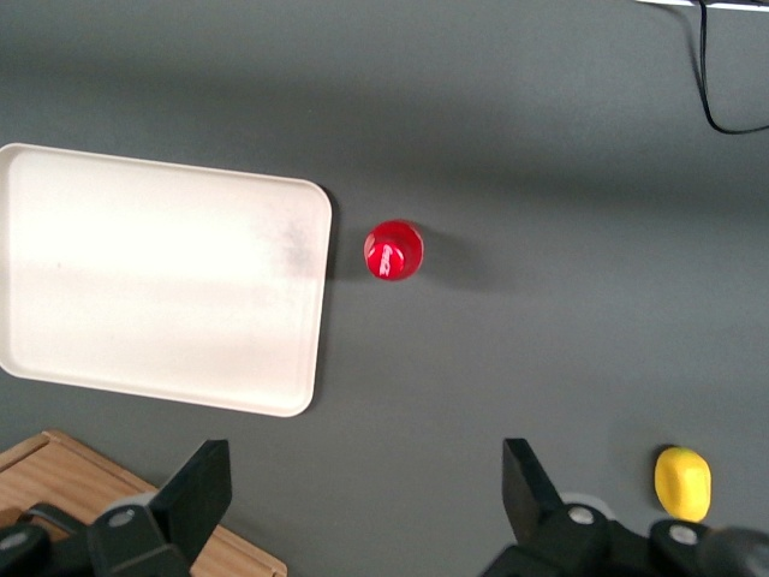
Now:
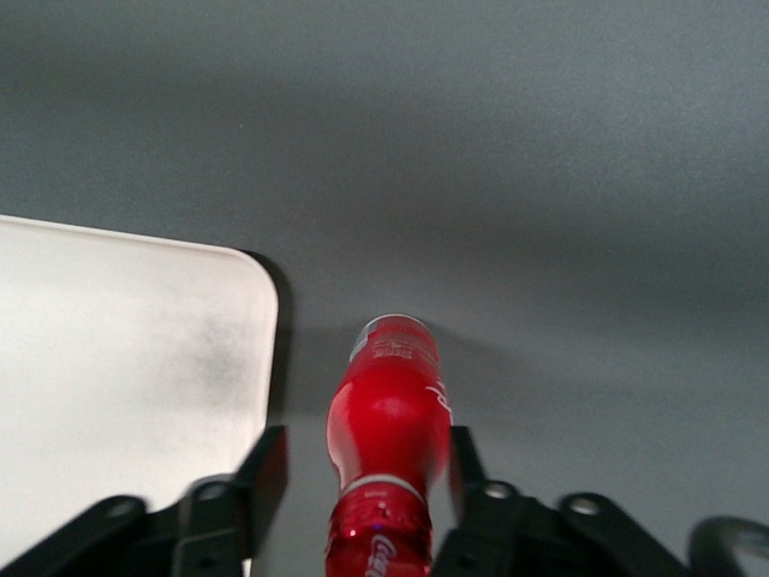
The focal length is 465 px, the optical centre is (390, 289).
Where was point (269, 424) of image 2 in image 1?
[326, 286]
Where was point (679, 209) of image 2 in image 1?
[565, 155]
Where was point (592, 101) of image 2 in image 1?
[511, 92]
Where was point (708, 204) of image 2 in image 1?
[582, 152]
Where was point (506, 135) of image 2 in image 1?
[462, 113]
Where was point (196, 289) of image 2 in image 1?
[284, 206]
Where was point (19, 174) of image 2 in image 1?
[185, 141]
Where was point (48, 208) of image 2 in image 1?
[200, 160]
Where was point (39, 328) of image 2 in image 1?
[192, 231]
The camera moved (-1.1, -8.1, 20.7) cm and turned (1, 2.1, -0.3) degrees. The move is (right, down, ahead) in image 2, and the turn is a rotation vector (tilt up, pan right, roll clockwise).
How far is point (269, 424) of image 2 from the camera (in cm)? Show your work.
Same point in image 1: (326, 286)
Lens distortion: small
Corrected for the turn = (326, 286) rotated by (-1, -2.1, 0.3) degrees = (309, 294)
Parallax in y = 294 - 424 = -130 px
Pixels from centre = 294 - 289 = 5 px
Depth = (focal length * move down - pixels from centre * move ahead) / parallax = (465 * (-8.1) - 5 * 20.7) / (-130) = (-3766.5 - 103.5) / (-130) = -3870 / (-130) = 29.8 cm
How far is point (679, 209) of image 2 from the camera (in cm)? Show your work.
Same point in image 1: (565, 155)
Lens distortion: small
Corrected for the turn = (565, 155) rotated by (-1, -2.1, 0.3) degrees = (546, 166)
Parallax in x = 546 - 679 = -133 px
Pixels from centre = 546 - 390 = 156 px
Depth = (focal length * move right - pixels from centre * move ahead) / parallax = (465 * (-1.1) - 156 * 20.7) / (-133) = (-511.5 - 3229.2) / (-133) = -3740.7 / (-133) = 28.1 cm
